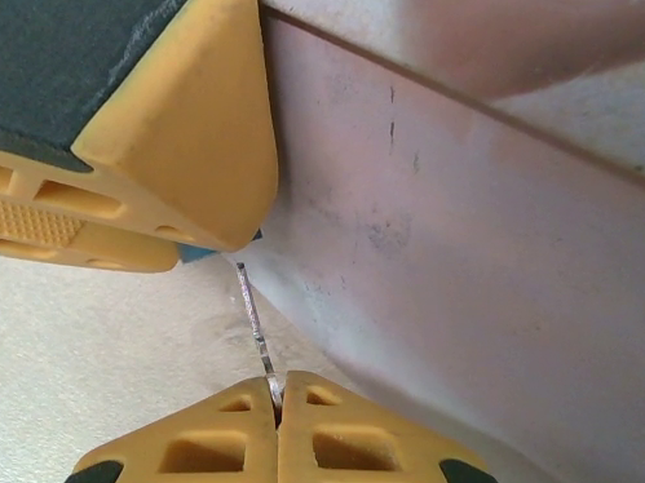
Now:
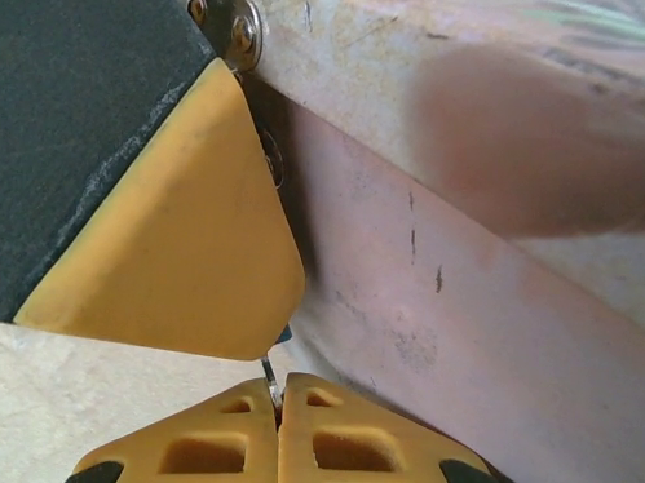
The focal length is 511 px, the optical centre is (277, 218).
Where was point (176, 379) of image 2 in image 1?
[76, 285]
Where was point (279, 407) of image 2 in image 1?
on the gripper
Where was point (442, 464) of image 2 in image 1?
on the gripper
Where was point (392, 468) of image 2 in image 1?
on the gripper
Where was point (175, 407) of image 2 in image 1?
[78, 312]
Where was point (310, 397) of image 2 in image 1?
on the gripper
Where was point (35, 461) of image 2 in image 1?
out of view
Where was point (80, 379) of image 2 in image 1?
out of view
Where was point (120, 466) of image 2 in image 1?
on the gripper
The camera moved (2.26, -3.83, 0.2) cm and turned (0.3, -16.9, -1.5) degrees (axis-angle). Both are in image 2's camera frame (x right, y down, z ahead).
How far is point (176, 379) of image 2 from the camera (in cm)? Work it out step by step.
In image 1: (76, 285)
Lens distortion: small
With the camera's turn undone = (76, 285) rotated by (-0.3, 16.9, 1.5) degrees = (234, 280)
Disparity in y = 280 - 379 = -99 px
Pixels from centre = 280 - 218 = 62 px
Depth = (focal length * move down - pixels from centre * move ahead) / disparity = (511 * (-3.83) - 62 * 0.2) / (-99) = (-1957.13 - 12.4) / (-99) = -1969.53 / (-99) = 19.9 cm
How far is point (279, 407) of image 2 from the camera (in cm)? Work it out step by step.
In image 1: it moves with the camera, so can't triangulate
Estimated depth ~ 8.0 cm
